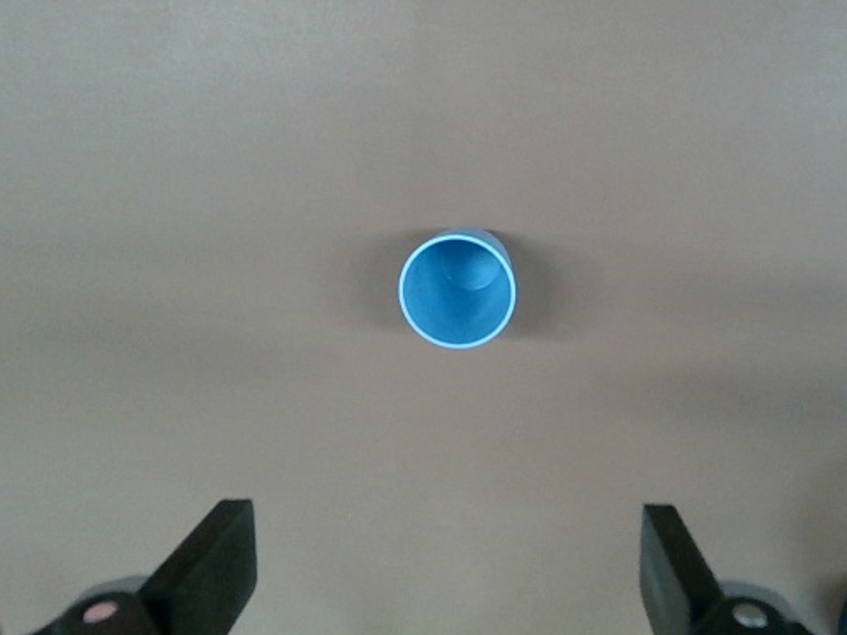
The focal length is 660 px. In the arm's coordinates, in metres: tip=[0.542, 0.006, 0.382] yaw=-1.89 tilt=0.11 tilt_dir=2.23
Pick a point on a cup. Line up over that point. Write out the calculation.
Cup: at (456, 281)
Where the gripper would land: (509, 254)
Offset right in the picture ≈ -0.043 m
Offset up in the picture ≈ -0.022 m
Picture right, in the arm's axes = (cos(yaw), sin(yaw)) = (cos(-1.89), sin(-1.89)) = (-0.314, -0.949)
Picture up, in the arm's axes = (-sin(yaw), cos(yaw)) = (0.949, -0.314)
Move = offset right · picture right + offset up · picture up = -0.043 · (-0.314, -0.949) + (-0.022) · (0.949, -0.314) = (-0.007, 0.048) m
Target = tip + move = (0.542, 0.006) + (-0.007, 0.048) = (0.535, 0.054) m
Distance to move = √((-0.007)² + 0.048²) = 0.049 m
Already lined up (within 0.02 m)? 0.049 ≥ 0.02, so no
